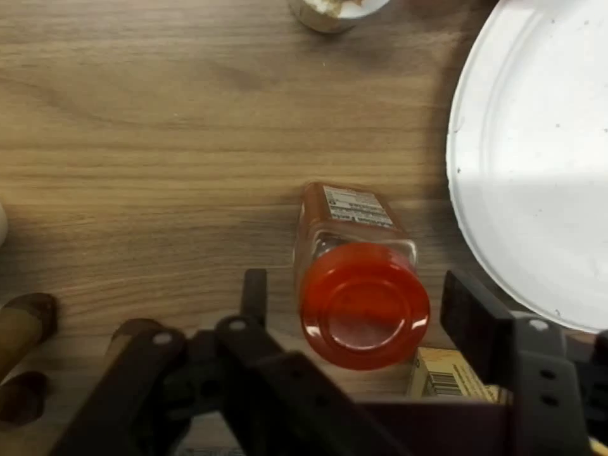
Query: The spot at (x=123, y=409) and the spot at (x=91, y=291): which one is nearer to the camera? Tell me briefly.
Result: The spot at (x=123, y=409), it seems.
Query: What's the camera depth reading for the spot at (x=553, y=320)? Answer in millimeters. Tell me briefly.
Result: 259mm.
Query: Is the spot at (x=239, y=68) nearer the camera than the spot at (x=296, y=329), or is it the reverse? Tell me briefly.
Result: The spot at (x=239, y=68), by the look of it.
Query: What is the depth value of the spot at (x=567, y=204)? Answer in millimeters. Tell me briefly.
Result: I'd say 257mm.
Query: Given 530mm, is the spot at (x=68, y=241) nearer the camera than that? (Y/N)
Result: Y.
